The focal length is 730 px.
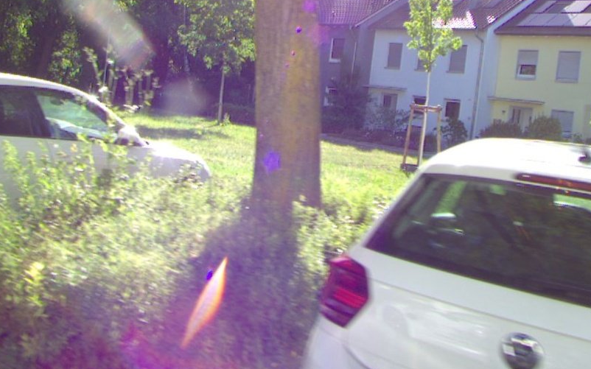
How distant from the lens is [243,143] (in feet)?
72.5

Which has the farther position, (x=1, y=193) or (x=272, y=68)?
(x=272, y=68)

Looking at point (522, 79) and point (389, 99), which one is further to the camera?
point (389, 99)

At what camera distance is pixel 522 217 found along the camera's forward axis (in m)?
2.63

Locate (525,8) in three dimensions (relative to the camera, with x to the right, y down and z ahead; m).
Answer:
(12.23, -9.04, 38.44)

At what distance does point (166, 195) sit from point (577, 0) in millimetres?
36729

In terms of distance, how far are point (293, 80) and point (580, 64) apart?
107ft

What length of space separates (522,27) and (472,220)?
35887mm

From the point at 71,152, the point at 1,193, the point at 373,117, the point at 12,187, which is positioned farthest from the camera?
the point at 373,117

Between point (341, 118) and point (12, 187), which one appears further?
point (341, 118)

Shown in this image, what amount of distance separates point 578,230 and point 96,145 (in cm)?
322

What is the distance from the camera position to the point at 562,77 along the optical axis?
35059 millimetres

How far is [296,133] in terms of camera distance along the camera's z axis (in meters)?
5.27

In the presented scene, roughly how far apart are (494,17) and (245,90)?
1736cm

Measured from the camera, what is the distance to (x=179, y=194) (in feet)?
18.1

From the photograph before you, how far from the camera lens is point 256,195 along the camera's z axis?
5.30 meters

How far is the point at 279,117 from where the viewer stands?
5270 mm

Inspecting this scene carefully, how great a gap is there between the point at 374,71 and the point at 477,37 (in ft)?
23.1

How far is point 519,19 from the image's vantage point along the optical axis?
37.1 meters

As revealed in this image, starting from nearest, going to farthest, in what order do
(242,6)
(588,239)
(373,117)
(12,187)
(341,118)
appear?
1. (588,239)
2. (12,187)
3. (242,6)
4. (373,117)
5. (341,118)

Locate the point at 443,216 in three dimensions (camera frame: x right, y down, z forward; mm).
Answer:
(537, 110, 2678)

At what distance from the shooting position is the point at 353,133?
36472mm

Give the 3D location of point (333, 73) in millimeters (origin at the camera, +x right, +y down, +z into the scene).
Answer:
(2222, -6324, 42481)
